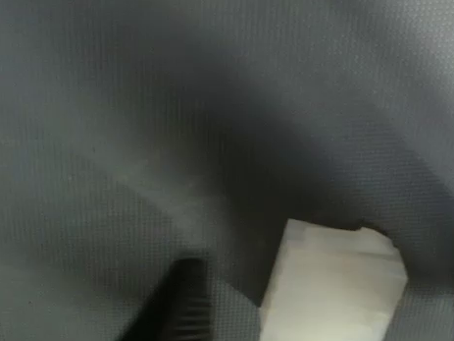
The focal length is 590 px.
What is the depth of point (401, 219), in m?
0.116
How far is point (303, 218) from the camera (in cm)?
11.5
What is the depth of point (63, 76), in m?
0.103
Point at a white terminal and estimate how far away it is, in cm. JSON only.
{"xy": [337, 281], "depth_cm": 10.9}
